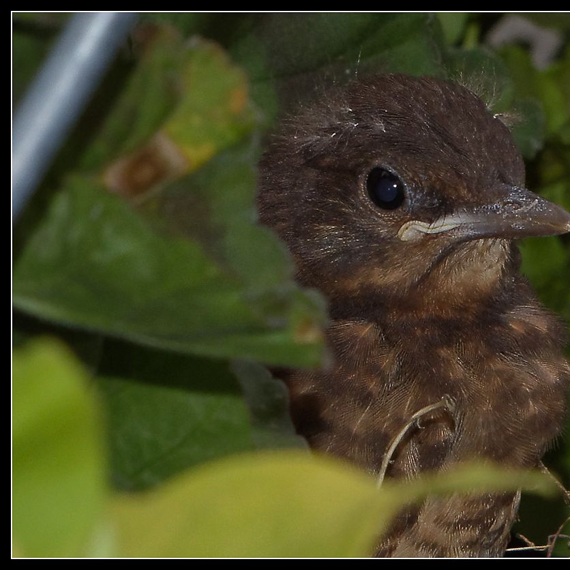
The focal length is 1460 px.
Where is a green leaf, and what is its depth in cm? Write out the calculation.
Location: (283, 508)
Edges: (114, 522), (549, 481)
Span in the image = sqrt((549 - 114)^2 + (522 - 481)^2) = 437 px
Actual span ≈ 5.5 cm
Distance from the camera = focal length * actual span / span in the image = 1460 * 5.5 / 437 = 18.4 cm
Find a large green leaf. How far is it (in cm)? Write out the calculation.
Location: (154, 286)
Edges: (28, 243), (321, 349)
Span in the image = sqrt((321 - 28)^2 + (349 - 243)^2) = 312 px
Actual span ≈ 4.7 cm
Distance from the camera = focal length * actual span / span in the image = 1460 * 4.7 / 312 = 22.0 cm
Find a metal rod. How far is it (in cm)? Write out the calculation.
Location: (61, 95)
Edges: (11, 213), (104, 14)
Span in the image = sqrt((104 - 11)^2 + (213 - 14)^2) = 220 px
Actual span ≈ 3.1 cm
Distance from the camera = focal length * actual span / span in the image = 1460 * 3.1 / 220 = 20.6 cm
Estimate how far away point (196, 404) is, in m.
0.264
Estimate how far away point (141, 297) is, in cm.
21.8
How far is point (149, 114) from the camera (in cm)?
22.7
